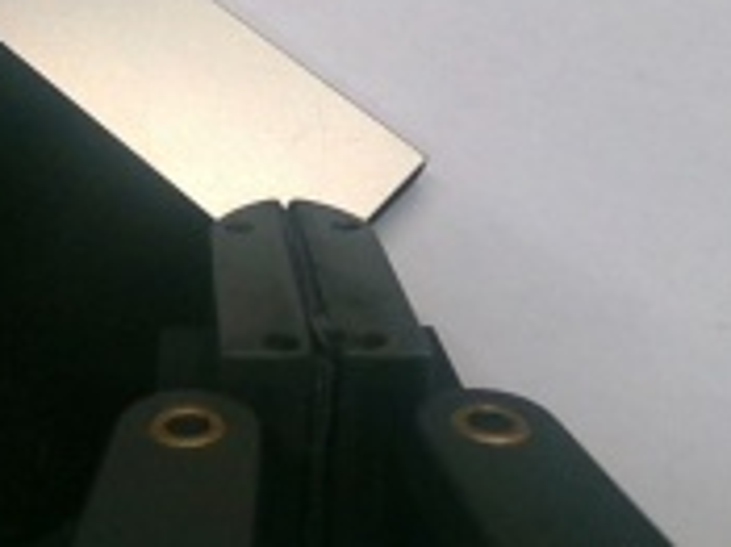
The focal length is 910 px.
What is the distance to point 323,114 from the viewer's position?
116mm

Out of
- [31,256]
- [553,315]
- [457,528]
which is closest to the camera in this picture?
[457,528]

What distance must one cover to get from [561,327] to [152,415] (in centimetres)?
7.2

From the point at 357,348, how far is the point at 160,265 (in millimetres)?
29

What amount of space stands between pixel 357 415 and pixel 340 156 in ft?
0.149

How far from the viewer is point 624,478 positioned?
120mm

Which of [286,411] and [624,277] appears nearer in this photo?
[286,411]

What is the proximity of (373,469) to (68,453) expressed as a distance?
0.029 m

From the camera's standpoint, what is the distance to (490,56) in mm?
148

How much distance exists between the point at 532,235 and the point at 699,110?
0.041 m

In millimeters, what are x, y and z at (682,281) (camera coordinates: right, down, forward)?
(43, 1, 136)

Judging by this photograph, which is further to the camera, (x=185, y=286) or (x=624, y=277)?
(x=624, y=277)

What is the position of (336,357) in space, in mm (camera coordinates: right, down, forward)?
(-3, 7, 75)

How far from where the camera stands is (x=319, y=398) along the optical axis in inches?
2.97

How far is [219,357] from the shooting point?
0.239ft

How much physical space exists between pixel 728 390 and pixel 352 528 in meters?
0.071

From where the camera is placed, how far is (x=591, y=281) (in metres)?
0.132

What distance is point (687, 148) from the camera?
0.487ft

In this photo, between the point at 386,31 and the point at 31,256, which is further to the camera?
the point at 386,31

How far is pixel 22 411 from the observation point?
84 millimetres

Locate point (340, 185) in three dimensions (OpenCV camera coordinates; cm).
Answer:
(-0.3, -1.1, 11.0)

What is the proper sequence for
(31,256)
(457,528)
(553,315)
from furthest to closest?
(553,315) → (31,256) → (457,528)

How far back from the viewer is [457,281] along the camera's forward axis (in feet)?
0.415
